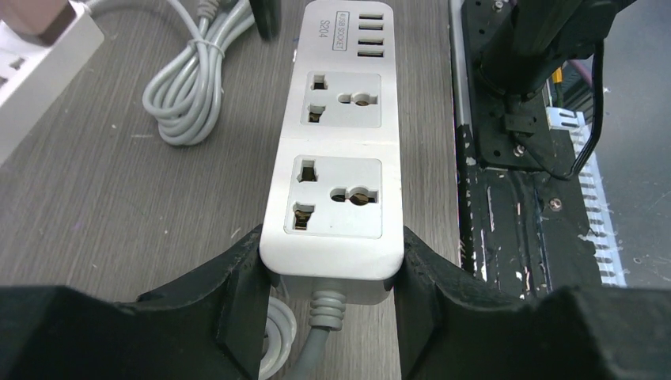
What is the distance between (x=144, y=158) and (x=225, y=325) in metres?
0.23

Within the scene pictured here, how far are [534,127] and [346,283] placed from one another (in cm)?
27.3

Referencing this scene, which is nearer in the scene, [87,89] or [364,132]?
[364,132]

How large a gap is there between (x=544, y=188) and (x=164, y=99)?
0.33 m

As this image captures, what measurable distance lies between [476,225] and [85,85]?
34.9cm

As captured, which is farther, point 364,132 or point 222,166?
point 222,166

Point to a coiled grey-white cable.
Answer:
[190, 79]

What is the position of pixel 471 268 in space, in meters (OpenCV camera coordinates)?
(0.107, 0.060, 0.266)

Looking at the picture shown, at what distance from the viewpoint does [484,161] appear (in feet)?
0.97

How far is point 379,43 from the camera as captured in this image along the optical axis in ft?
0.57

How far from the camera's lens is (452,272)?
91 millimetres

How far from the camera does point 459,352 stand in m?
0.06

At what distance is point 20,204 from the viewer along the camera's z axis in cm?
24.7

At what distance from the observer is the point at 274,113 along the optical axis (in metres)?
0.30

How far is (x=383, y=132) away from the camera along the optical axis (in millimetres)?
138

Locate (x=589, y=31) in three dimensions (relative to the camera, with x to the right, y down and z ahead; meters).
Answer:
(0.168, -0.106, 0.223)

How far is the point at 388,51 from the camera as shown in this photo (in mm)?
165

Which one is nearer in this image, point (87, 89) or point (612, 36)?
point (87, 89)
